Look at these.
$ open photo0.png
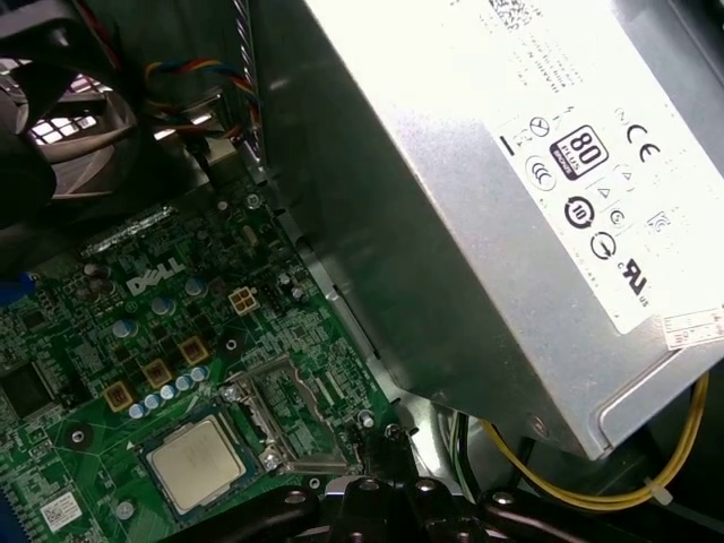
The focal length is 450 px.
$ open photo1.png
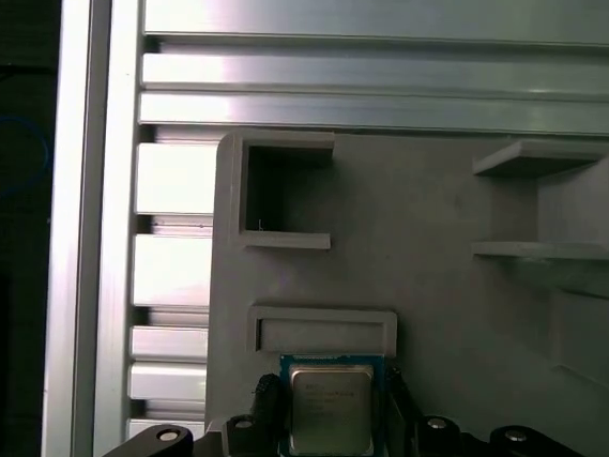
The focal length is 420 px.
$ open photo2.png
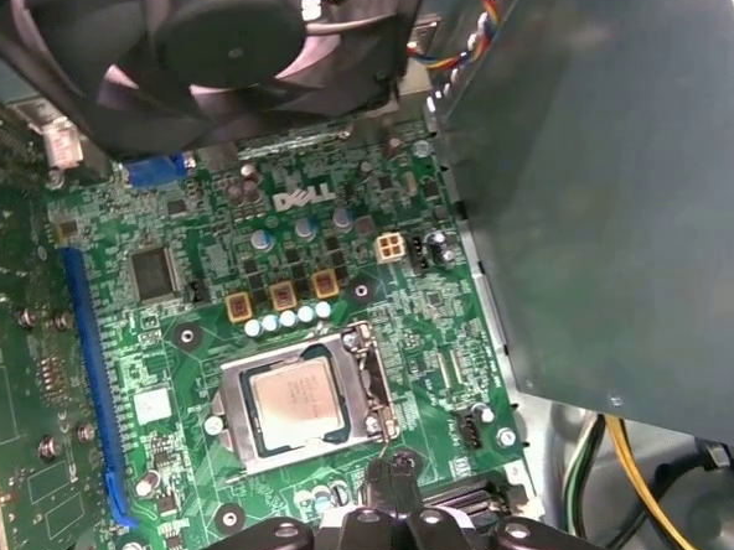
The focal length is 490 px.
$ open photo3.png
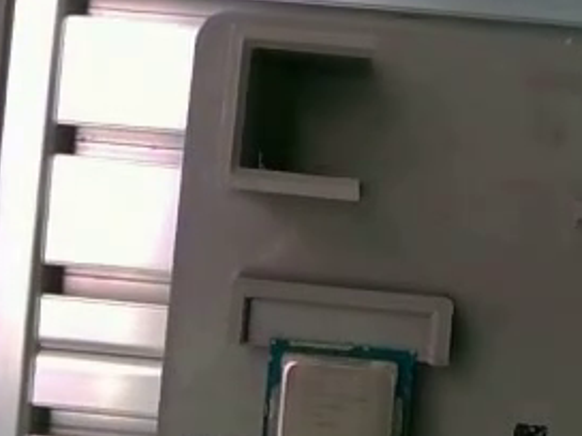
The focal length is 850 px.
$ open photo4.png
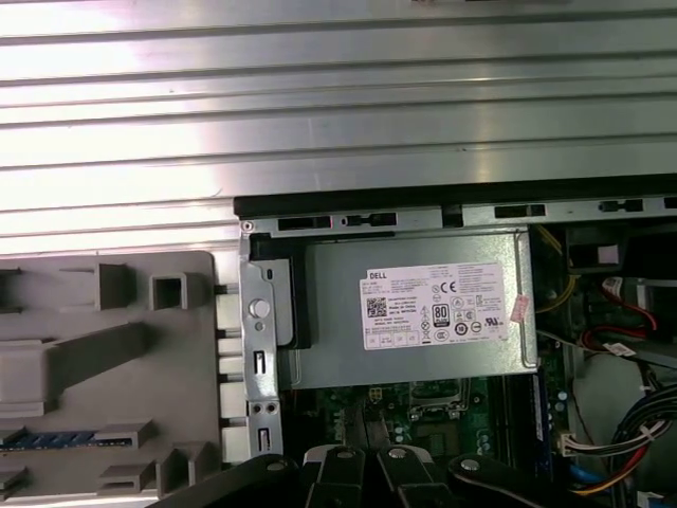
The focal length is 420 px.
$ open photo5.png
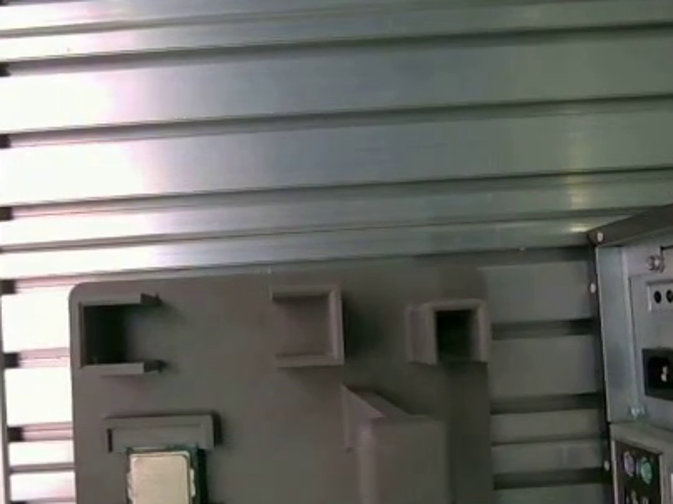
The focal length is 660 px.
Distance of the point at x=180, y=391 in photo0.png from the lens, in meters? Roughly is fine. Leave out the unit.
0.20
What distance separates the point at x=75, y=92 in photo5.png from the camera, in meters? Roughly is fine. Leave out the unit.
0.36
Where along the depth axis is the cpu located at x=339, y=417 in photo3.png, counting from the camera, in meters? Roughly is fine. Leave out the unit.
0.22
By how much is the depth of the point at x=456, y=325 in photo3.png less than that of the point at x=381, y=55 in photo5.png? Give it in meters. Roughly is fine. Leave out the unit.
0.14
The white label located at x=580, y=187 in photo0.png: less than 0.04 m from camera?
no
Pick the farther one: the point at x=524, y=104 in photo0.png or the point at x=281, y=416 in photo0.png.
point at x=281, y=416 in photo0.png
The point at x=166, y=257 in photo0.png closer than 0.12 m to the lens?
no
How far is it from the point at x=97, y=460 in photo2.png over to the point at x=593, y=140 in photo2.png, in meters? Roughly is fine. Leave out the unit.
0.19
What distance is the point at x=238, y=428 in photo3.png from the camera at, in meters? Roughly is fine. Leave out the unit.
0.24
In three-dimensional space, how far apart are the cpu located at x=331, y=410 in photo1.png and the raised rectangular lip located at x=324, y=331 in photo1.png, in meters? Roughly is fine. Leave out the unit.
0.03
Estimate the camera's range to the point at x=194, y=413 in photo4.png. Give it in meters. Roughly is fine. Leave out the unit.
0.37
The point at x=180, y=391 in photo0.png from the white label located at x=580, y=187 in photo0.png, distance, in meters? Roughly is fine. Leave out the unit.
0.18
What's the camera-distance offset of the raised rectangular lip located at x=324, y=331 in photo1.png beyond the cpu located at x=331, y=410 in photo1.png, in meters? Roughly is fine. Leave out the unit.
0.02
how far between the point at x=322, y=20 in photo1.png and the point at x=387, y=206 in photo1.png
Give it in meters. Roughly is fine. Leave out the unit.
0.09
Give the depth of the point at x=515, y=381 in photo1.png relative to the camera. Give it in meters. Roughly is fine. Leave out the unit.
0.17
